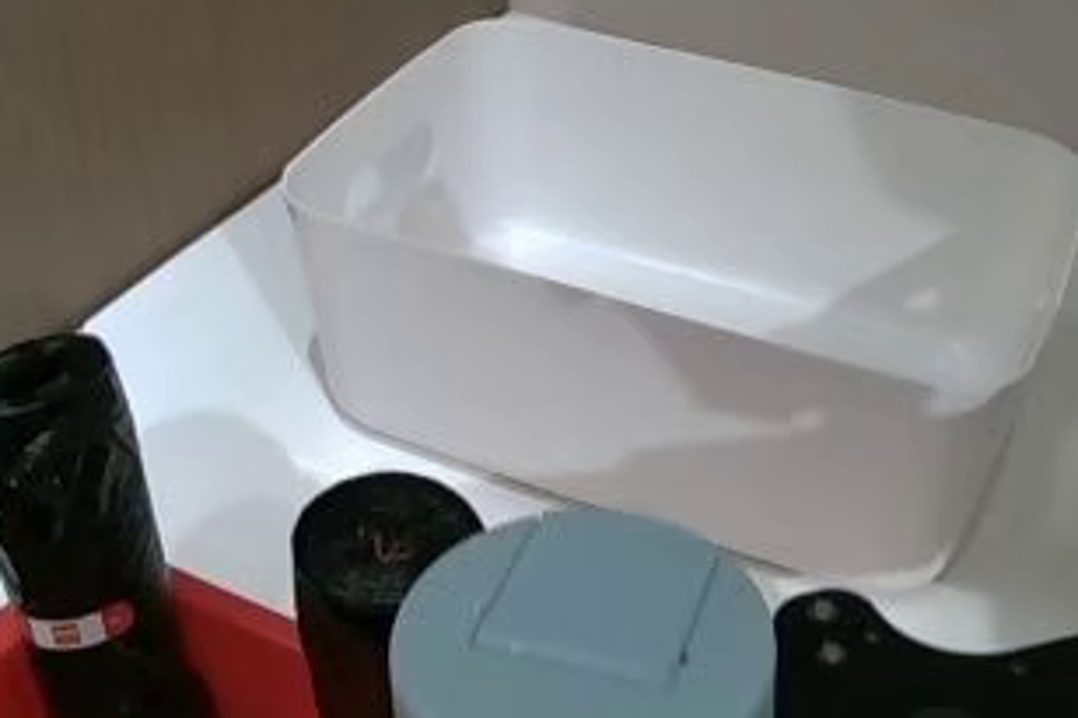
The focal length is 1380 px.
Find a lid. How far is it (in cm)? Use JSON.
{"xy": [586, 656], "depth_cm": 16.9}
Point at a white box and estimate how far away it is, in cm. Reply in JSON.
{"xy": [617, 341], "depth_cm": 49.9}
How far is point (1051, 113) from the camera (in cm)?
82.2
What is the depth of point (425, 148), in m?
0.656
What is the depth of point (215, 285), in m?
0.691
